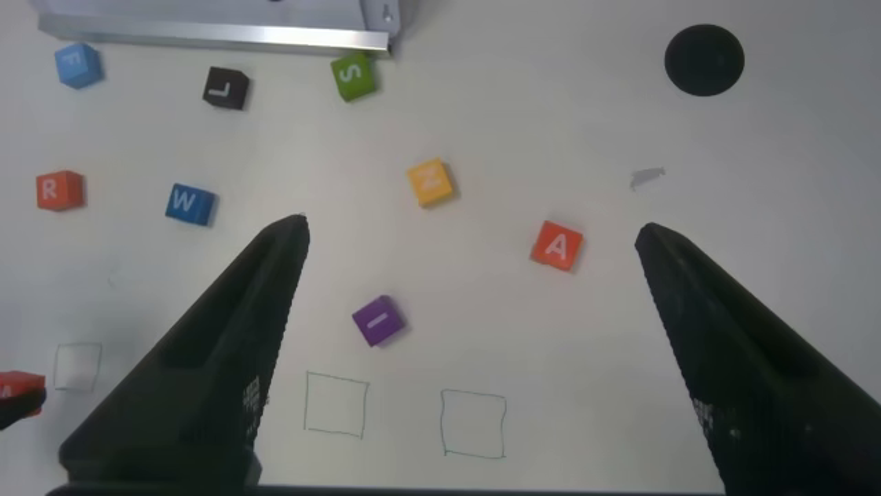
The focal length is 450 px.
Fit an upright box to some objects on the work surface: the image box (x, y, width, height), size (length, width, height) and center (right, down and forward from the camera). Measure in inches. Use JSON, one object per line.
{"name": "green letter cube", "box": [332, 54, 44, 48], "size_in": [1.3, 1.2, 0.7], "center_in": [-2.8, -5.5, 14.7]}
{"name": "blue letter cube", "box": [165, 183, 50, 43], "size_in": [1.3, 1.1, 0.6], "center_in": [-8.3, -1.4, 14.9]}
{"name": "black letter cube", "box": [202, 68, 47, 42], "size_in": [1.3, 1.2, 0.7], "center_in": [-7.2, -5.3, 15.1]}

